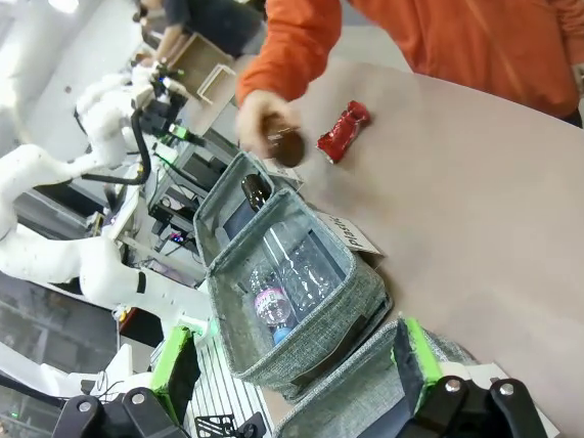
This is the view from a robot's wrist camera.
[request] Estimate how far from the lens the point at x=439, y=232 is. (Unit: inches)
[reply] The point at x=439, y=232 is at a depth of 18.5 inches.
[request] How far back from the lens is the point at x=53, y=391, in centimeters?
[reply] Measured from the camera, the point at x=53, y=391 is 94.6 centimeters away.
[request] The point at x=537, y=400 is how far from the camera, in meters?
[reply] The estimated depth of the point at x=537, y=400 from the camera is 0.274 meters.
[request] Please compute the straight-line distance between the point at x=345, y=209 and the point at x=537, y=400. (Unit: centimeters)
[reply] As the crow flies, the point at x=345, y=209 to the point at x=537, y=400 is 43.5 centimeters.
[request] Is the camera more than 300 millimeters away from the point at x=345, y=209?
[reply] yes
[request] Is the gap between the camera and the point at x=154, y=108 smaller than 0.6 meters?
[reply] no
